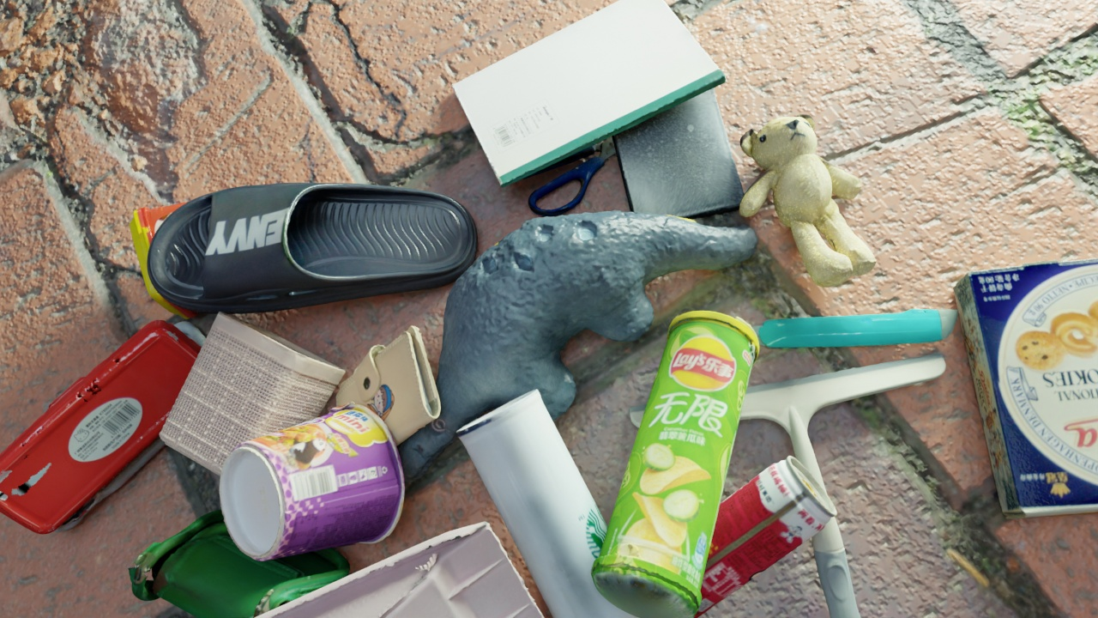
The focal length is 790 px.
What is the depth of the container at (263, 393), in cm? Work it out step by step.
Endpoints: (282, 338), (214, 473)
Physical size: about 12.3 cm
Apparent size = sqrt((282 - 214)^2 + (473 - 338)^2) = 151 px
Distance from the camera = focal length * physical size / apparent size = 790 * 12.3 / 151 = 64.4 cm
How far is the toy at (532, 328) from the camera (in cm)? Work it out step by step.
Endpoints: (409, 484), (718, 226)
Physical size: about 32.4 cm
Apparent size = sqrt((718 - 409)^2 + (484 - 226)^2) = 403 px
Distance from the camera = focal length * physical size / apparent size = 790 * 32.4 / 403 = 63.5 cm
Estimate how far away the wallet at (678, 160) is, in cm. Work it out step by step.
Endpoints: (690, 99), (723, 212)
Physical size: about 10.2 cm
Apparent size = sqrt((723 - 690)^2 + (212 - 99)^2) = 118 px
Distance from the camera = focal length * physical size / apparent size = 790 * 10.2 / 118 = 68.3 cm
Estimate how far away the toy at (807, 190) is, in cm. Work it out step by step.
Endpoints: (748, 130), (860, 275)
Physical size: about 14.7 cm
Apparent size = sqrt((860 - 748)^2 + (275 - 130)^2) = 183 px
Distance from the camera = focal length * physical size / apparent size = 790 * 14.7 / 183 = 63.5 cm
